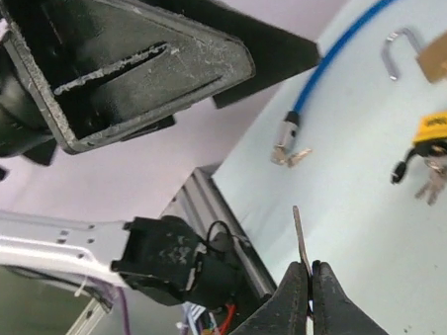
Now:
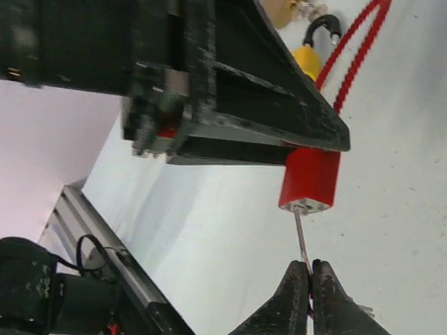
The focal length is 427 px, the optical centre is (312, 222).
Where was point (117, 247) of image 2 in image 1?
[241, 237]
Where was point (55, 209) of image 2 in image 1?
[184, 187]
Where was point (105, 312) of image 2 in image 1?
[226, 292]
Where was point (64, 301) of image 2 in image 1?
[200, 275]
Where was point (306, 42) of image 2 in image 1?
out of view
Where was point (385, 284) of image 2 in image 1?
out of view
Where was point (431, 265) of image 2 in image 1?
out of view
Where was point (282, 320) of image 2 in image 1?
on the gripper
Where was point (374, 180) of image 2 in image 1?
out of view
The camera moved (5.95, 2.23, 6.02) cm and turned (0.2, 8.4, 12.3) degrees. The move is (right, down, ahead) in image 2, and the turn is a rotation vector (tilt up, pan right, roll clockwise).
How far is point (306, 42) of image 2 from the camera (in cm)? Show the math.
Same point in image 1: out of view, so can't triangulate
Depth by eye ≈ 37.5 cm
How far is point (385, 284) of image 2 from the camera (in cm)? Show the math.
Same point in image 1: out of view, so can't triangulate
Depth by eye ≈ 27.6 cm
